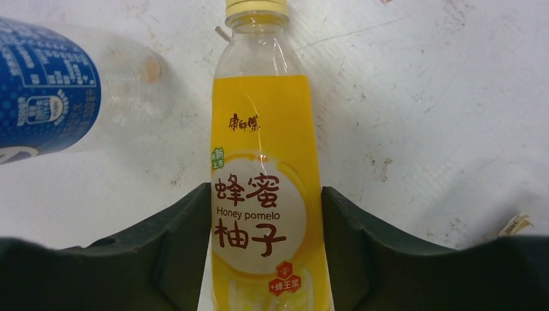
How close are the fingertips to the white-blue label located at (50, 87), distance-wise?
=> approximately 9.9 cm
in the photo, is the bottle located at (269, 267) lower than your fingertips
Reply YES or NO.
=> YES
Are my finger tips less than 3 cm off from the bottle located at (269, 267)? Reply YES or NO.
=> NO
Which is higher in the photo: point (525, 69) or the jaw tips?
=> point (525, 69)
